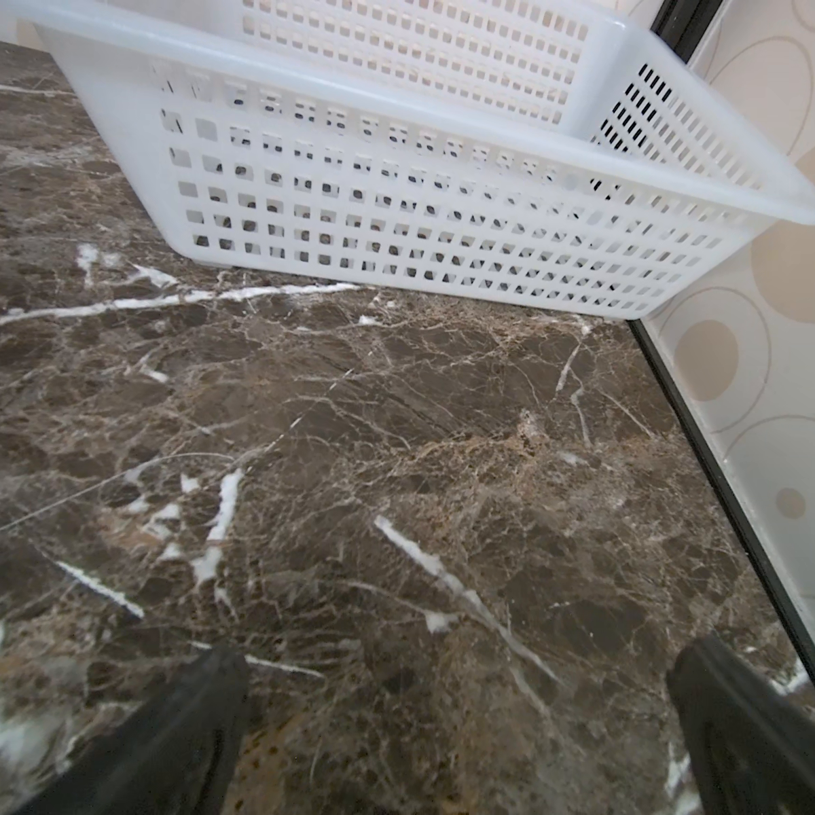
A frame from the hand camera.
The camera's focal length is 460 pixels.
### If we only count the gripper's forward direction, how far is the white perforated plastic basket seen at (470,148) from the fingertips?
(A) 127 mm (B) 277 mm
A

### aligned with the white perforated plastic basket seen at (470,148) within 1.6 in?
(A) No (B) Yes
A

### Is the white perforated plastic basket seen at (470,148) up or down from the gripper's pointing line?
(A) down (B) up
B

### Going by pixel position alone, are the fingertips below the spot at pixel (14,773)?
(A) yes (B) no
B

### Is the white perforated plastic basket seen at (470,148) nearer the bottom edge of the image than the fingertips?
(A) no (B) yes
A

